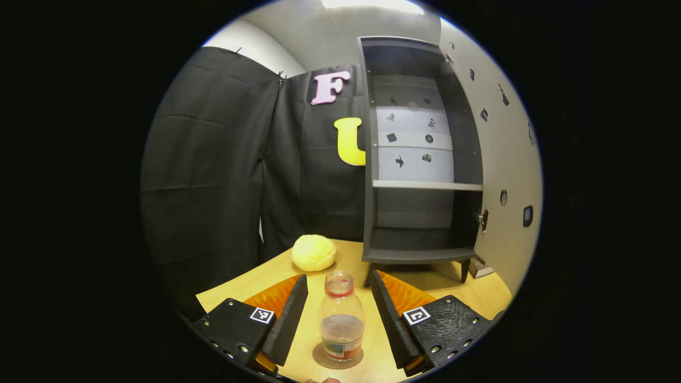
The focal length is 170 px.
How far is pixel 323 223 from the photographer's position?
943 millimetres

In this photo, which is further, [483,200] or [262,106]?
[262,106]

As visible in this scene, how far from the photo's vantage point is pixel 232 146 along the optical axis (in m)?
0.841

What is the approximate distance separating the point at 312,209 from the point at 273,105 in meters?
0.983

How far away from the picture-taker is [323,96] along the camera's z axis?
0.932 metres

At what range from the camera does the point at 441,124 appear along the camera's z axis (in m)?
0.578

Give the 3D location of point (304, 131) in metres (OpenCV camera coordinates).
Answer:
(-0.209, -0.436, 0.953)

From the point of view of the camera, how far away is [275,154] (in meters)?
1.009

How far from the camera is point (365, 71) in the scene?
40.0cm

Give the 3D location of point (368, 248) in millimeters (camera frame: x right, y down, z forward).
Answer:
(79, 163, 419)

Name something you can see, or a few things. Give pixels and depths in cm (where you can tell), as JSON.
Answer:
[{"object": "coaster", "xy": [323, 357]}, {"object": "cabinet", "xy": [420, 159], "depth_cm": 62.4}, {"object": "worktop", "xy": [255, 284], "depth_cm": 43.2}]

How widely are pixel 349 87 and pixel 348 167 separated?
61.6 cm

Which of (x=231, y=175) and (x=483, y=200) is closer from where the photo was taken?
(x=483, y=200)

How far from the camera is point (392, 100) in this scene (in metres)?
0.618

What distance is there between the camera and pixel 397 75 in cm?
58.7

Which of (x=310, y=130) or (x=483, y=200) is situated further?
(x=310, y=130)

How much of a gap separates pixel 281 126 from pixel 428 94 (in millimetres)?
907

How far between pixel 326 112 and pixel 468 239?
1.018 metres
